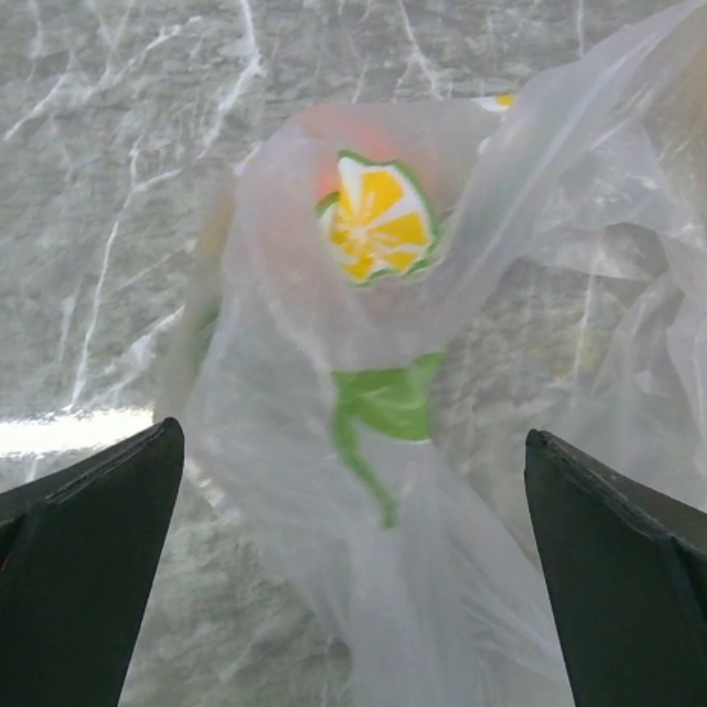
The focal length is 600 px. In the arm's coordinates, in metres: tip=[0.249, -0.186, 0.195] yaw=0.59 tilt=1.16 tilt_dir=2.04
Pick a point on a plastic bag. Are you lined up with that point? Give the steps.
Plastic bag: pixel (613, 262)
Going straight down, the gripper lands at: (269, 486)
Offset right in the picture ~ 0.222 m
Offset up in the picture ~ 0.158 m
Picture right, in the arm's axes = (cos(yaw), sin(yaw)) = (cos(0.59), sin(0.59)) = (0.831, 0.556)
Picture up, in the arm's axes = (-sin(yaw), cos(yaw)) = (-0.556, 0.831)
Move = offset right * picture right + offset up * picture up = 0.222 * (0.831, 0.556) + 0.158 * (-0.556, 0.831) = (0.097, 0.255) m
Target = tip + move = (0.249, -0.186) + (0.097, 0.255) = (0.346, 0.069) m
Length of the move = sqrt(0.097**2 + 0.255**2) = 0.273 m
Lined up (within 0.02 m)? 0.273 >= 0.02, so no
